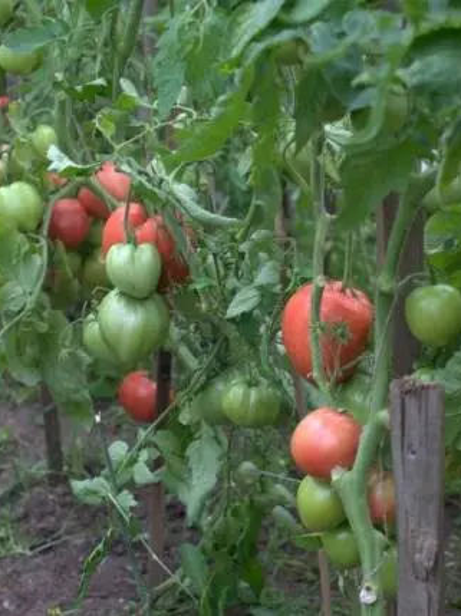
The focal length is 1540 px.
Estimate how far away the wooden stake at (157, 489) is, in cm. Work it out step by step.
Opposite edges: (163, 348), (155, 585)
Physical size: about 36.9 cm
Size in the image = sqrt((163 - 155)^2 + (585 - 348)^2) = 237 px
Depth = focal length * physical size / size in the image = 1540 * 36.9 / 237 = 239.8 cm
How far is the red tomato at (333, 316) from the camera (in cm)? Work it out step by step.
Opposite edges: (340, 281), (340, 379)
Physical size: about 10.6 cm
Size in the image = 379 - 281 = 98 px
Depth = focal length * physical size / size in the image = 1540 * 10.6 / 98 = 166.6 cm
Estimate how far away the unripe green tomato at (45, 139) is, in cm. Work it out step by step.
Opposite edges: (54, 128), (34, 149)
Physical size: about 4.3 cm
Size in the image = sqrt((54 - 34)^2 + (149 - 128)^2) = 29 px
Depth = focal length * physical size / size in the image = 1540 * 4.3 / 29 = 228.3 cm
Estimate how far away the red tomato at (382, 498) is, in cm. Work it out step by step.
Opposite edges: (382, 471), (382, 524)
Physical size: about 5.6 cm
Size in the image = 524 - 471 = 53 px
Depth = focal length * physical size / size in the image = 1540 * 5.6 / 53 = 162.7 cm
